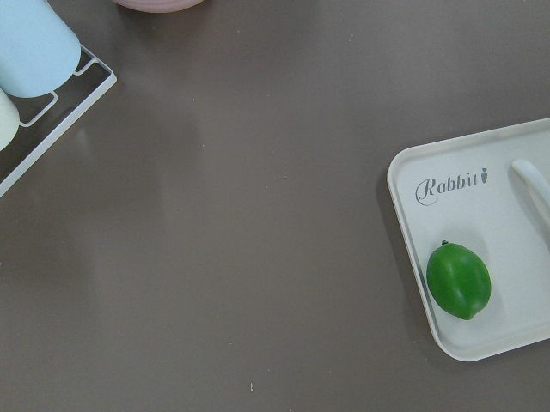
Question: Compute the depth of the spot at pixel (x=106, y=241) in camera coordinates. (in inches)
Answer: roughly 15.4 in

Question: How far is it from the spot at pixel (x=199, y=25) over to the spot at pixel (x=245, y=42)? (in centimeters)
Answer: roughly 5.4 cm

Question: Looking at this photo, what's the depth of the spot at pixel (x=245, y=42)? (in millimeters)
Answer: roughly 442 mm

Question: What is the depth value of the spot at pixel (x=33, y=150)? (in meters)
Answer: roughly 0.397 m

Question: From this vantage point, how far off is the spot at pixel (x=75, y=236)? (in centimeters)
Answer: roughly 38.9 cm

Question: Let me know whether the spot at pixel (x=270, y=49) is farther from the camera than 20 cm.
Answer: yes

